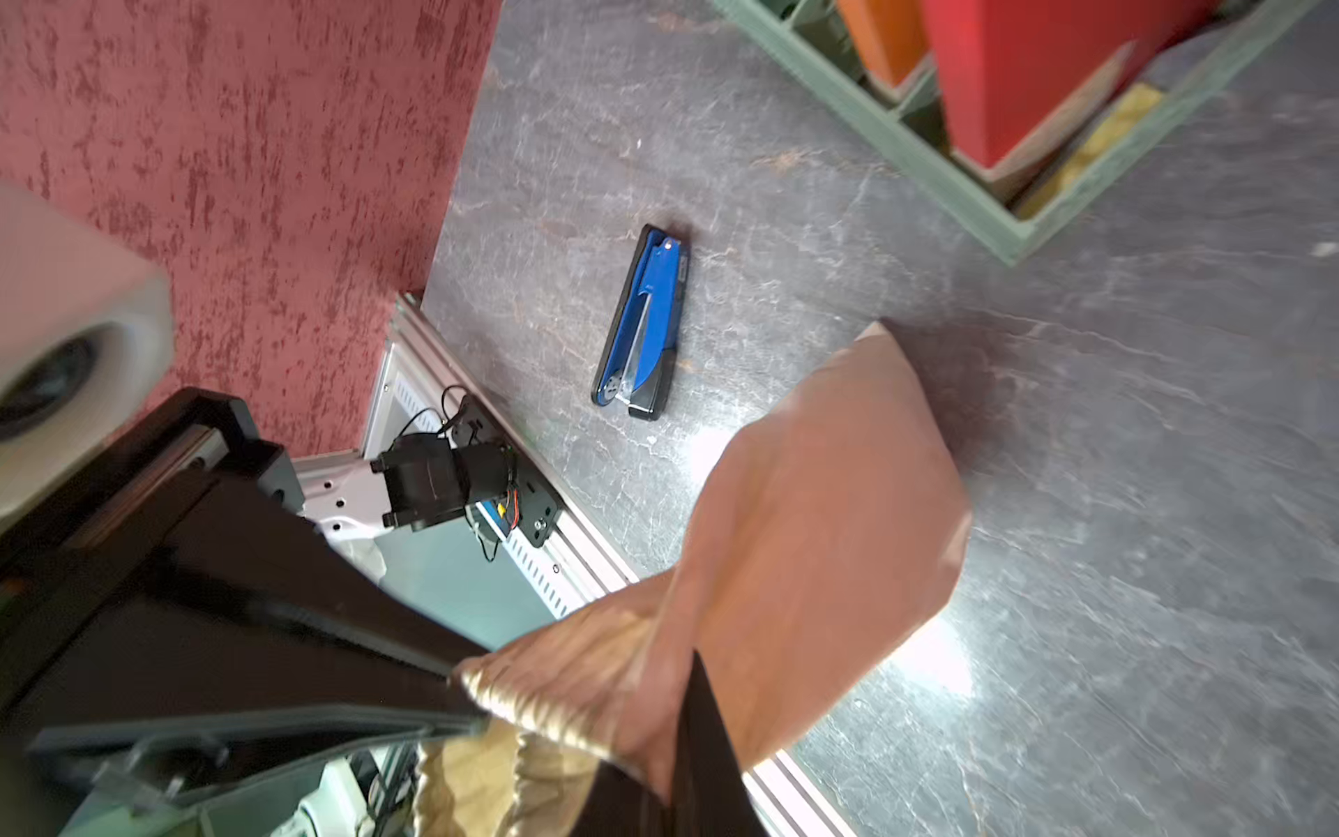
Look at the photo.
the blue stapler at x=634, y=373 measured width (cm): 5.5
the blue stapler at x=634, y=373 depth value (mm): 418
